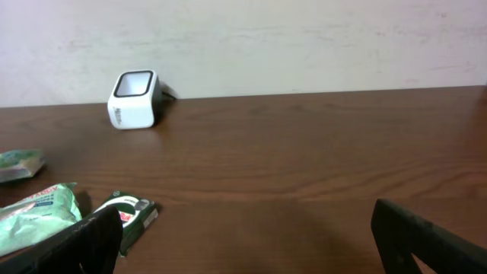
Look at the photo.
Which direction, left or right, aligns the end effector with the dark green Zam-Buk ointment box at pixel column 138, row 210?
Left
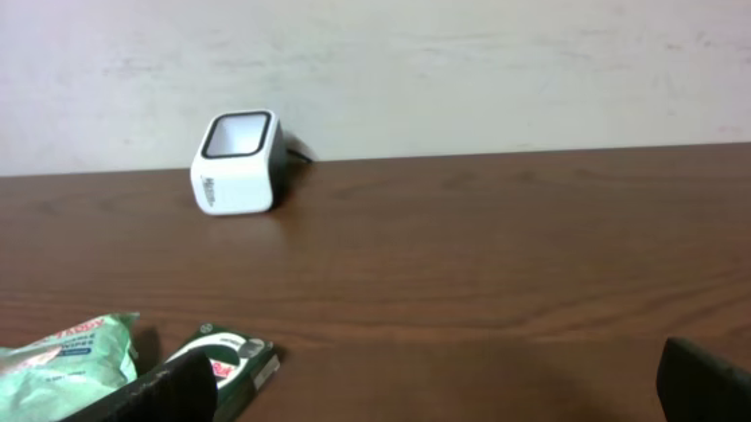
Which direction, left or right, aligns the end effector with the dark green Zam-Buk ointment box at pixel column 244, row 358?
Left
